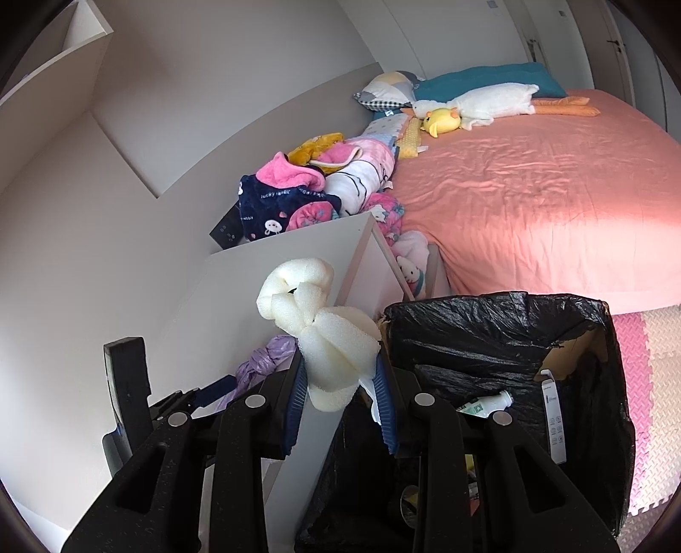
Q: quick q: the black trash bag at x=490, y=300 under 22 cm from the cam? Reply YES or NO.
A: NO
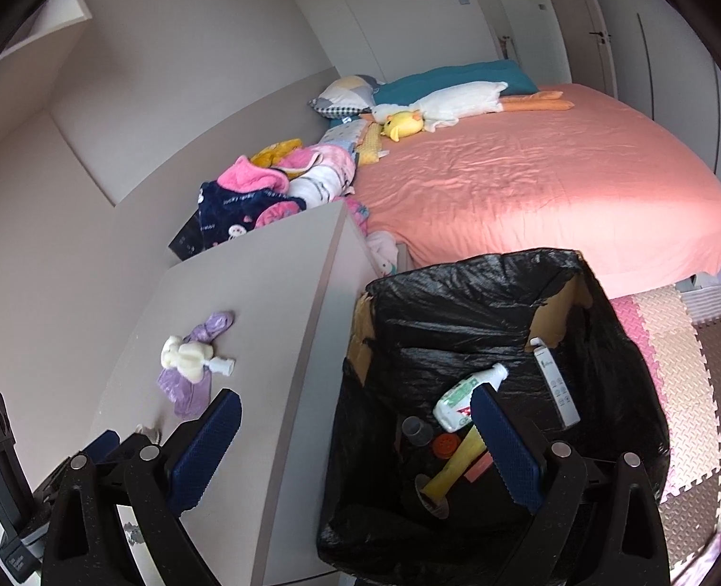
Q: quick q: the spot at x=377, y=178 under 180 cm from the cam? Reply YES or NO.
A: YES
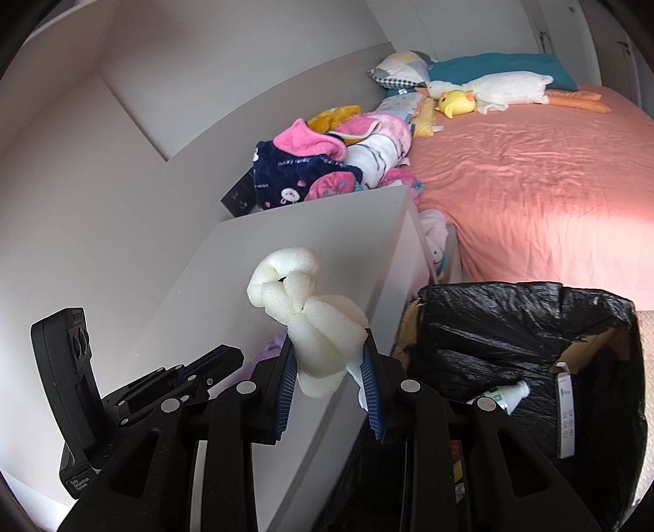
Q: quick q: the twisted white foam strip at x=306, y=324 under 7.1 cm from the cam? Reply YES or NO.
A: NO
